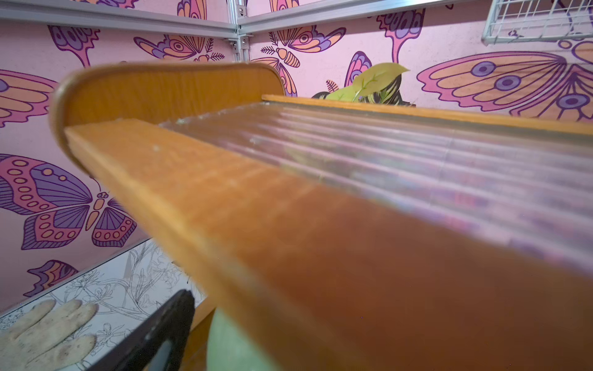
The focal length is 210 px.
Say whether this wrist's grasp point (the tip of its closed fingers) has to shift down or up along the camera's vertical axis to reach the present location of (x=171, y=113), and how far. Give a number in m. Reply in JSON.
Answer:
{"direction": "up", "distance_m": 0.077}

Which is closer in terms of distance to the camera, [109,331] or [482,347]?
[482,347]

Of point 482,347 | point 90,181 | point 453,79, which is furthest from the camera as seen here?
point 90,181

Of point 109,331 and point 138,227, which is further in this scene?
point 138,227

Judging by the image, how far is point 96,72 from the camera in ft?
0.221

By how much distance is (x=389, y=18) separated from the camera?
36.3cm

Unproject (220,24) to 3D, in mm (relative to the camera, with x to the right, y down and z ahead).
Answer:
(-171, -357, 504)

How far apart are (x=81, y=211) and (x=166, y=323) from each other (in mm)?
505

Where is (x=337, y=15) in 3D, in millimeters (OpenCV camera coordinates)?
(84, -282, 377)

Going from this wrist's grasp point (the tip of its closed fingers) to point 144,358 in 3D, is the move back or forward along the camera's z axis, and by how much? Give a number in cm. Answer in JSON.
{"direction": "back", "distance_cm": 2.8}

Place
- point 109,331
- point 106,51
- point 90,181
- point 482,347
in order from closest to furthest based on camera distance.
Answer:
point 482,347
point 109,331
point 106,51
point 90,181

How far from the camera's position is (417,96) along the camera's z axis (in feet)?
1.234

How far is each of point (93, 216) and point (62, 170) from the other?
4.00 inches

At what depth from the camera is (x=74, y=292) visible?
13.63 inches

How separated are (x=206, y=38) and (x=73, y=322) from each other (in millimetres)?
567

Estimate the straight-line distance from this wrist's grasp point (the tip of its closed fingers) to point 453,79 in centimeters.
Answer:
41.3

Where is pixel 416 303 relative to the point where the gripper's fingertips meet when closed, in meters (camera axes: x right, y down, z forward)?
(0.013, -0.038, -0.073)

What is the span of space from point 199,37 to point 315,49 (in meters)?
0.282

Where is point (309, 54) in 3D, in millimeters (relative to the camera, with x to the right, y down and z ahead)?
(42, -273, 477)

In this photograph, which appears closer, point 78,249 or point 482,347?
point 482,347

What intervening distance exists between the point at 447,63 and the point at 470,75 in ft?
0.123

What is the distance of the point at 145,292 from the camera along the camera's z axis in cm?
34.5

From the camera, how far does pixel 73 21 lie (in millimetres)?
327

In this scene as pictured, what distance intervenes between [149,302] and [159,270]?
0.061m

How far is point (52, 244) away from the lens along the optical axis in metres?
0.396

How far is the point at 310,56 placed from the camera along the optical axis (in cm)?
47.7

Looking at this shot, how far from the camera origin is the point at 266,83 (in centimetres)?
12.3
